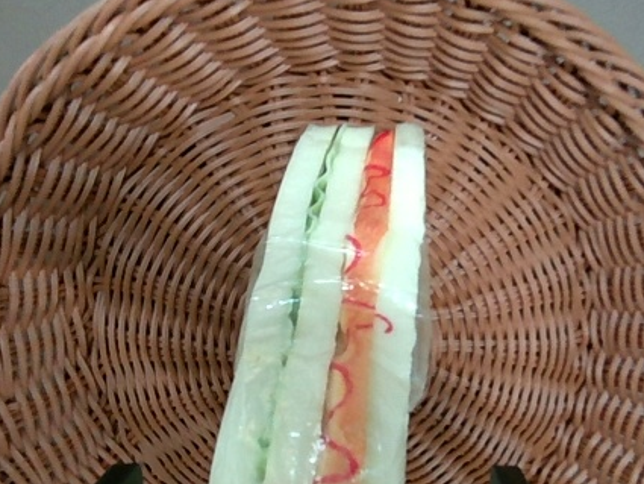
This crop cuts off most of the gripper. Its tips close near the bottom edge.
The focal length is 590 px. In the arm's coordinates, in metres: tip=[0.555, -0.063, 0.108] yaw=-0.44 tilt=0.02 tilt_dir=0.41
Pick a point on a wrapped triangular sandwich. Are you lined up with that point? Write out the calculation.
Wrapped triangular sandwich: pixel (331, 370)
Spot straight below the gripper: (321, 475)
Gap right in the picture ≈ 0.003 m
Gap up in the picture ≈ 0.029 m
Picture right, in the arm's axes = (cos(yaw), sin(yaw)) = (cos(-0.44), sin(-0.44)) = (0.905, -0.426)
Picture up, in the arm's axes = (-sin(yaw), cos(yaw)) = (0.426, 0.905)
Move = gap right × picture right + gap up × picture up = 0.003 × (0.905, -0.426) + 0.029 × (0.426, 0.905) = (0.015, 0.025) m
New position = tip + move = (0.555, -0.063) + (0.015, 0.025) = (0.570, -0.038) m
Length of the move = √(0.015² + 0.025²) = 0.029 m
Lined up (within 0.02 m)? 0.029 ≥ 0.02, so no
